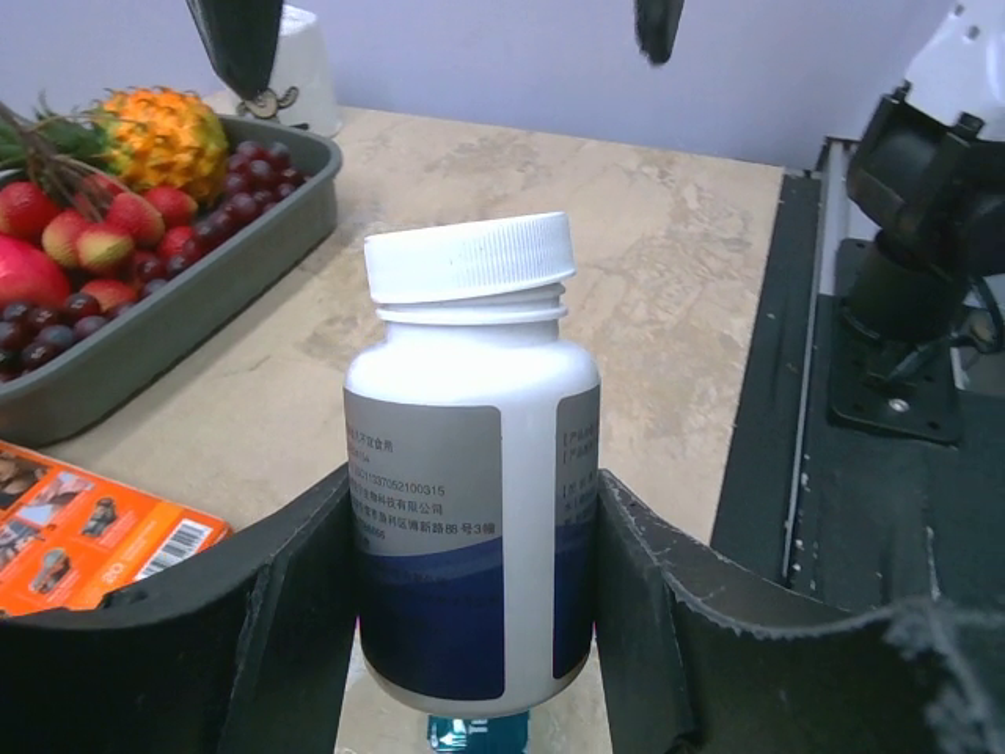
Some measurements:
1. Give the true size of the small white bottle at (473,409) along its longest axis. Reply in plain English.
Best guess, 8.7 cm.
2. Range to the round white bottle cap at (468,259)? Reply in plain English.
About 10.1 cm from the camera.
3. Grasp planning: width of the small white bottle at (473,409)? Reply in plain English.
My estimate is 4.6 cm.
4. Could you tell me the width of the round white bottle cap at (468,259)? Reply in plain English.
Something like 1.2 cm.
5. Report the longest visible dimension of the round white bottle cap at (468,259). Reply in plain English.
It measures roughly 3.7 cm.
